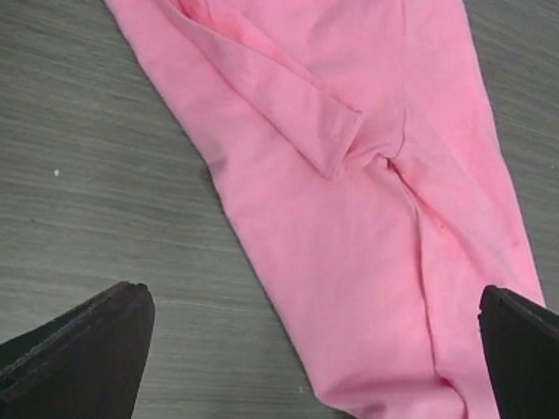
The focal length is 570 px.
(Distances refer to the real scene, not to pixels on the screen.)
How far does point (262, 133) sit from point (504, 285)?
0.773 ft

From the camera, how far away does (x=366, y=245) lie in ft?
1.306

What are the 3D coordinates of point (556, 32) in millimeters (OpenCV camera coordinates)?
(229, -147, 457)

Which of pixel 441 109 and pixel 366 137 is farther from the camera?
pixel 441 109

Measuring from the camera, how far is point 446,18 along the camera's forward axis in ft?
1.348

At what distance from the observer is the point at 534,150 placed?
17.98 inches

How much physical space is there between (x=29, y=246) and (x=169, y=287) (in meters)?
0.080

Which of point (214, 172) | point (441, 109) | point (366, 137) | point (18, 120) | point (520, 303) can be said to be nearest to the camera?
point (520, 303)

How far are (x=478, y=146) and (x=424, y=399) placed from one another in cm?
19.8

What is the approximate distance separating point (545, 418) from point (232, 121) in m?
0.281

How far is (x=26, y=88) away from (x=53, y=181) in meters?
0.051

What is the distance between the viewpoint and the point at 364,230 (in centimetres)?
39.7

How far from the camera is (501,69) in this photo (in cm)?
43.8

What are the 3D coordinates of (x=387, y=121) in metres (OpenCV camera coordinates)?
(0.076, -0.061, 0.396)

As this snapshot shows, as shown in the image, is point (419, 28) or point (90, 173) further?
point (419, 28)

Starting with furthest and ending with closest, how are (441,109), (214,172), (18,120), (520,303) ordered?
1. (441,109)
2. (214,172)
3. (18,120)
4. (520,303)

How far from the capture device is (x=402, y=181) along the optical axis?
0.408 m

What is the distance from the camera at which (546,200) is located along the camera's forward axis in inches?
18.32

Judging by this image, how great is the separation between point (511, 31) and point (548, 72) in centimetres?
5.0

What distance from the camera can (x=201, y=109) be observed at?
0.349m

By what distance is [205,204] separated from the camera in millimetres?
357

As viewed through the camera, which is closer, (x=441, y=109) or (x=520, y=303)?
(x=520, y=303)

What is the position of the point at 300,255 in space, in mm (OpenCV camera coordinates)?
(14, 31, 380)
